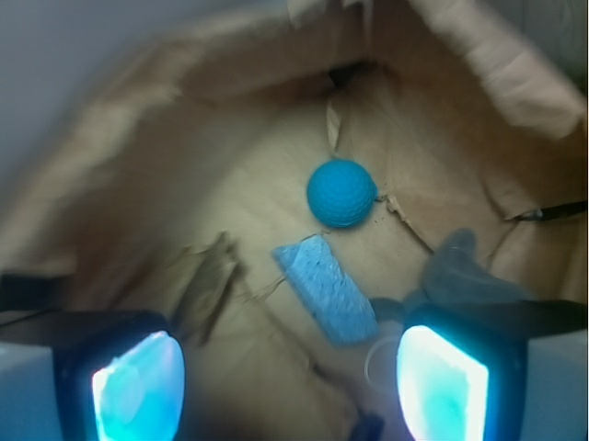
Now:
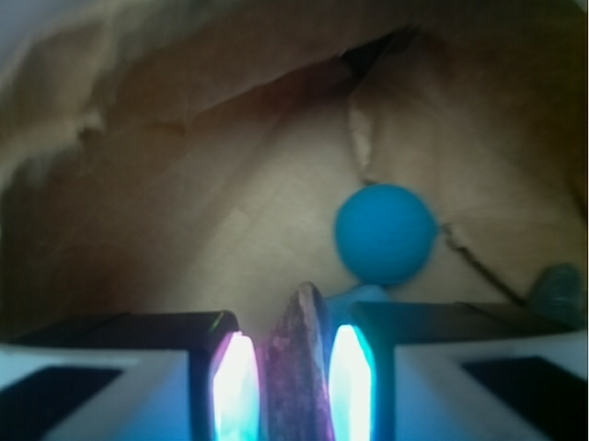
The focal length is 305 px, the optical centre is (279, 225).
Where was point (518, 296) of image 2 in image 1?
[431, 248]
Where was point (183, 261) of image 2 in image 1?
[197, 200]
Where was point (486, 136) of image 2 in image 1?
[423, 140]
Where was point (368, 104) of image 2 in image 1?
[342, 107]
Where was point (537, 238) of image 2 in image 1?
[451, 213]
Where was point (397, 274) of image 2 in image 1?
[344, 217]
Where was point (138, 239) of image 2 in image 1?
[169, 177]
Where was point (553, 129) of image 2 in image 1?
[469, 137]
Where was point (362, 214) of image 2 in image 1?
[326, 175]
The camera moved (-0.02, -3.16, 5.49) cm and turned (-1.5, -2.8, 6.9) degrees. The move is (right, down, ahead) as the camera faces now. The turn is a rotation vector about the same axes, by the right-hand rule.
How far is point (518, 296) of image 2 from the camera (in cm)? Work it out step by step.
Match in image 1: (431, 248)
Lens distortion: too large to triangulate
Depth ≈ 12.3 cm
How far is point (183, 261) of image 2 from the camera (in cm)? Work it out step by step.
Match in image 1: (197, 200)
Lens distortion: small
With the camera's turn undone = (197, 200) rotated by (1.5, 2.8, -6.9) degrees = (210, 201)
Disparity in y = 201 - 261 = -60 px
Pixels from centre = 201 - 225 = -24 px
Depth = (focal length × move down - pixels from centre × move ahead) / disparity = (305 × (-3.16) - (-24) × 5.49) / (-60) = (-963.8 - (-131.76)) / (-60) = -832.04 / (-60) = 13.9 cm
